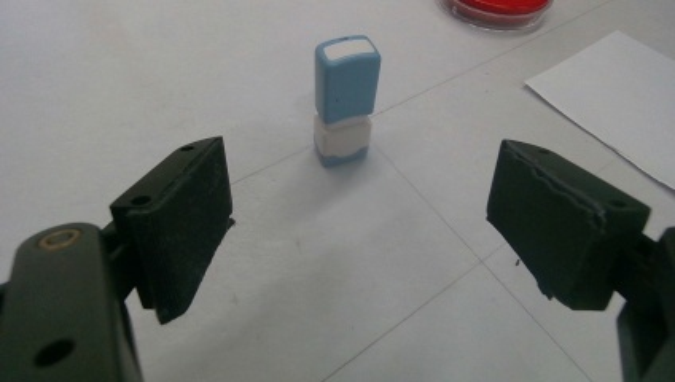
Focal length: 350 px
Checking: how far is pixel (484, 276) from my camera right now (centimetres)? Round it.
14 cm
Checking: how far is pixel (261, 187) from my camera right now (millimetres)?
161 mm
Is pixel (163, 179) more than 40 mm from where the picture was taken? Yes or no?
yes
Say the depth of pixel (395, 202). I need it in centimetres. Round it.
16 cm
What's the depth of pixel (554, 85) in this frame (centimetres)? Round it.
21 cm
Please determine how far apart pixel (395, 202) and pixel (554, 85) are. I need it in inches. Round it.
5 in
